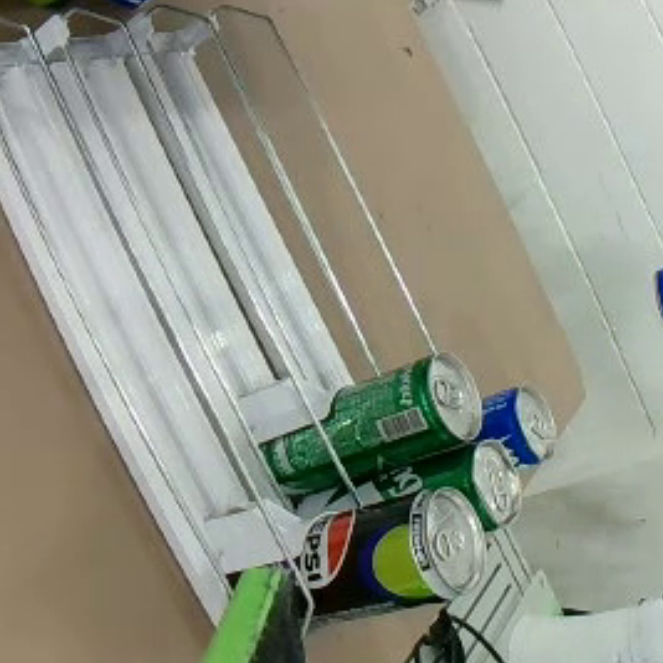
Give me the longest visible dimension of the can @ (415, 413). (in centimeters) 13.2 cm
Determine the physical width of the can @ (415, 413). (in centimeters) 4.9 cm
